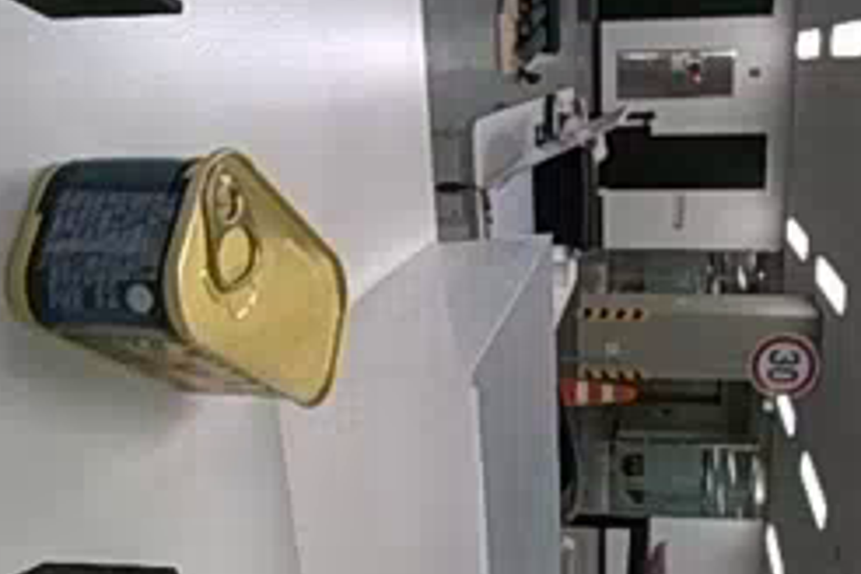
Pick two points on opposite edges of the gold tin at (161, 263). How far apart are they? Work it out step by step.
Actual span ≈ 10.3 cm
Endpoints: (14, 242), (343, 289)
Span in the image = sqrt((343 - 14)^2 + (289 - 242)^2) = 332 px
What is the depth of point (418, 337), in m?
0.351
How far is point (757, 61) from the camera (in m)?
9.015
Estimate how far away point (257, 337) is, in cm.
22.1
